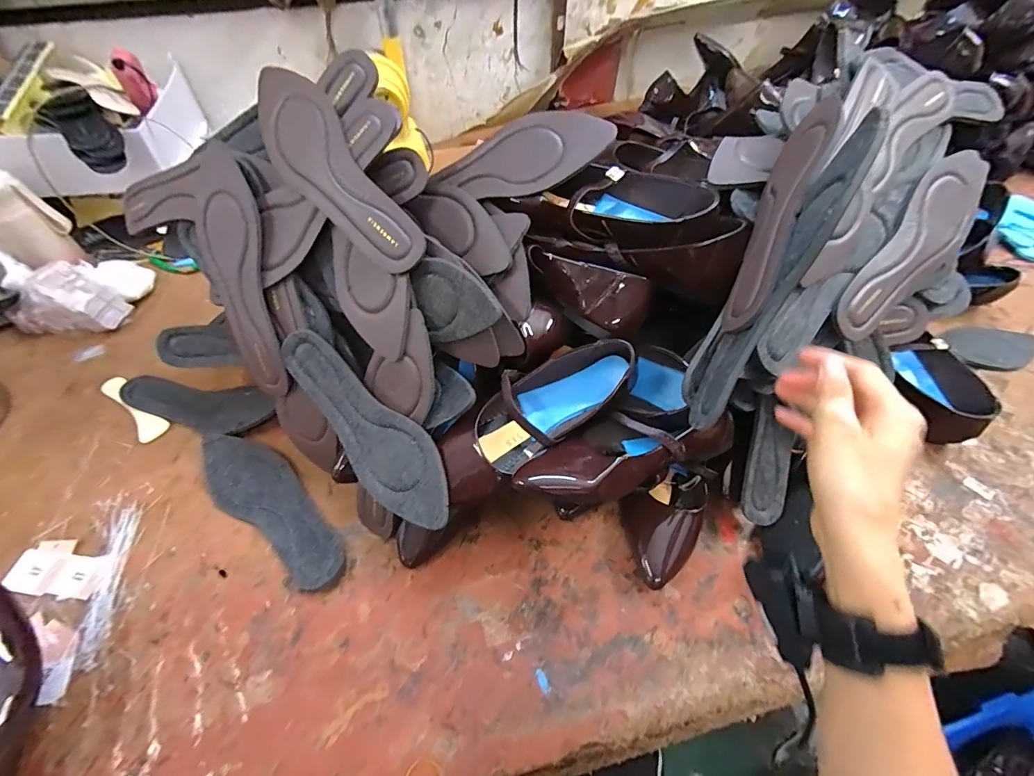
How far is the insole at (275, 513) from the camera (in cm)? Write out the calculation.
Edges: (205, 438), (339, 579)
Physical size: about 23.5 cm
Size in the image = sqrt((339 - 205)^2 + (579 - 438)^2) = 195 px
Focal length: about 430 px
Distance from the camera = focal length * physical size / size in the image = 430 * 23.5 / 195 = 51.8 cm
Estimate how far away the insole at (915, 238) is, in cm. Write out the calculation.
Edges: (979, 156), (853, 340)
Physical size: about 22.3 cm
Size in the image = sqrt((979 - 853)^2 + (340 - 156)^2) = 223 px
Distance from the camera = focal length * physical size / size in the image = 430 * 22.3 / 223 = 43.0 cm
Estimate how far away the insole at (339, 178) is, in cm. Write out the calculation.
Edges: (263, 69), (404, 272)
Physical size: about 24.3 cm
Size in the image = sqrt((404 - 263)^2 + (272 - 69)^2) = 247 px
Distance from the camera = focal length * physical size / size in the image = 430 * 24.3 / 247 = 42.3 cm
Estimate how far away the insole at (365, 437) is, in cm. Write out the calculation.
Edges: (282, 346), (449, 513)
Physical size: about 24.1 cm
Size in the image = sqrt((449 - 282)^2 + (513 - 346)^2) = 236 px
Distance from the camera = focal length * physical size / size in the image = 430 * 24.1 / 236 = 43.9 cm
